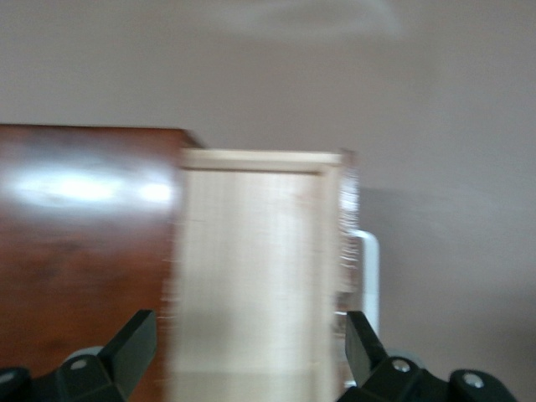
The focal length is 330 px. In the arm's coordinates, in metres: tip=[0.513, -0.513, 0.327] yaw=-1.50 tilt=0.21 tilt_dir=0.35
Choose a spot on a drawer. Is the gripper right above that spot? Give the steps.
Drawer: pixel (251, 269)
Spot straight below the gripper: (273, 279)
Offset right in the picture ≈ -0.025 m
Offset up in the picture ≈ 0.013 m
Picture right, in the arm's axes = (cos(yaw), sin(yaw)) = (cos(-1.50), sin(-1.50)) = (0.071, -0.997)
Picture up, in the arm's axes = (-sin(yaw), cos(yaw)) = (0.997, 0.071)
Move = offset right * picture right + offset up * picture up = -0.025 * (0.071, -0.997) + 0.013 * (0.997, 0.071) = (0.011, 0.026) m
New position = tip + move = (0.513, -0.513) + (0.011, 0.026) = (0.524, -0.487) m
Distance to move = sqrt(0.011^2 + 0.026^2) = 0.028 m
Lined up (within 0.02 m)? 0.028 >= 0.02, so no
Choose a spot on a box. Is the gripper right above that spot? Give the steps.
Box: pixel (84, 251)
Spot straight below the gripper: (273, 279)
Offset right in the picture ≈ -0.172 m
Offset up in the picture ≈ 0.037 m
Picture right, in the arm's axes = (cos(yaw), sin(yaw)) = (cos(-1.50), sin(-1.50)) = (0.071, -0.997)
Picture up, in the arm's axes = (-sin(yaw), cos(yaw)) = (0.997, 0.071)
Move = offset right * picture right + offset up * picture up = -0.172 * (0.071, -0.997) + 0.037 * (0.997, 0.071) = (0.025, 0.174) m
New position = tip + move = (0.513, -0.513) + (0.025, 0.174) = (0.538, -0.339) m
Distance to move = sqrt(0.025^2 + 0.174^2) = 0.176 m
Lined up (within 0.02 m)? 0.176 >= 0.02, so no
